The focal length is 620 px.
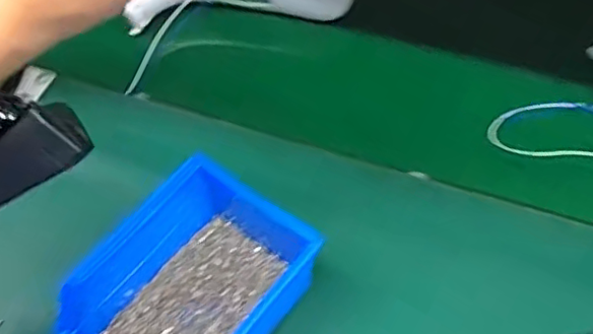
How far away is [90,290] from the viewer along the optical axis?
0.377 metres

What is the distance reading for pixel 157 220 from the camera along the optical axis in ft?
1.299

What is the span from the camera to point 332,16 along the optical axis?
1.791 ft

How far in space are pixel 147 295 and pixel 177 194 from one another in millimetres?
75

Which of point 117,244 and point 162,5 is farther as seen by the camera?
point 162,5

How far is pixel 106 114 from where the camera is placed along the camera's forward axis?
0.535m

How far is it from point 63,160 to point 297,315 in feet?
0.629

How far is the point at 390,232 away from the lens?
17.86 inches

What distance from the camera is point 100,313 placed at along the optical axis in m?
0.394

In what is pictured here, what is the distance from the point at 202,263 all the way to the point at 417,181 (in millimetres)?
173

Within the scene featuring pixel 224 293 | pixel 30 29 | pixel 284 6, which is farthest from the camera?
pixel 284 6

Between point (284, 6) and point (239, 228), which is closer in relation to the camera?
point (239, 228)

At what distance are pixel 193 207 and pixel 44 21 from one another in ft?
0.601

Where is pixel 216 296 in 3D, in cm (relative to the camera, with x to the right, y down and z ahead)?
(-5.4, 8.8, 42.0)

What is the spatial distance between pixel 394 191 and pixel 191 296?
0.170m

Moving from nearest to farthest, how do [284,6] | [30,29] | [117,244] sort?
[30,29]
[117,244]
[284,6]

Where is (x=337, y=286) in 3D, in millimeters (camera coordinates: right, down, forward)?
(29, 83, 430)

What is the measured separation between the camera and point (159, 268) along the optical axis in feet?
1.380

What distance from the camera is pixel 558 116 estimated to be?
48.2 cm

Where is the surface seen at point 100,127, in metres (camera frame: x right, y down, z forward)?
(-0.168, -0.034, 0.532)

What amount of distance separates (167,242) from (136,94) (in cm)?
17.5

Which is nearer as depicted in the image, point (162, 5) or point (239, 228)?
point (239, 228)

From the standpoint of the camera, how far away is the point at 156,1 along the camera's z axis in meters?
0.559
